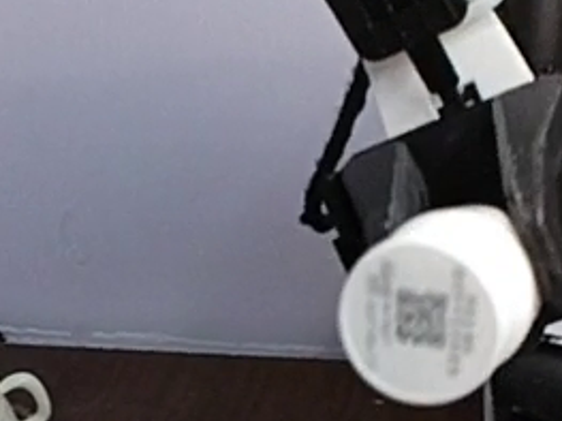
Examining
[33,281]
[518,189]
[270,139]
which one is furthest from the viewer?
[33,281]

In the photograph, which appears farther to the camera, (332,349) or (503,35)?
(332,349)

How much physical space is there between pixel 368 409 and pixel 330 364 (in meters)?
0.085

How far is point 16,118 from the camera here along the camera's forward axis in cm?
80.1

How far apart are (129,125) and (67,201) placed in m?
0.133

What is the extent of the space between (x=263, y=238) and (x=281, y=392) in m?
0.170

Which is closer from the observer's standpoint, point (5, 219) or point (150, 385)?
point (150, 385)

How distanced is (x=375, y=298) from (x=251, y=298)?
28.64 inches

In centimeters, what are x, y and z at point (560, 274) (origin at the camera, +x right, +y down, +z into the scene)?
(5.2, 1.1, 12.6)

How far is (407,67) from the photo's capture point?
218 millimetres

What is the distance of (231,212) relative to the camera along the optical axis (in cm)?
78.7

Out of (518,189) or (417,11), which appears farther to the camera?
(417,11)

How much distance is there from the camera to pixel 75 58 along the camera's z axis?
2.473 feet

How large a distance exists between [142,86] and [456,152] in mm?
595

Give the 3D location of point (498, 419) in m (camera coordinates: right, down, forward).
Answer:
(0.187, 0.176, 0.576)

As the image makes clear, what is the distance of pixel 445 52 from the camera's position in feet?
0.690

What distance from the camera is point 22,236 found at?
0.871m

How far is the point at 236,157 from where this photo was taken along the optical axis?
757 millimetres

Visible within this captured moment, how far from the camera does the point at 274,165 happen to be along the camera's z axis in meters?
0.752

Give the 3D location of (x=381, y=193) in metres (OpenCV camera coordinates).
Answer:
(0.025, -0.004, 0.176)

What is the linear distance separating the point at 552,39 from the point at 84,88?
23.74 inches

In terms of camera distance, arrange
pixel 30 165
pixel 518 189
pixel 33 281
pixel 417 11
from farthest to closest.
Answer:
pixel 33 281 > pixel 30 165 > pixel 417 11 > pixel 518 189

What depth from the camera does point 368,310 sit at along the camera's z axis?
0.106m
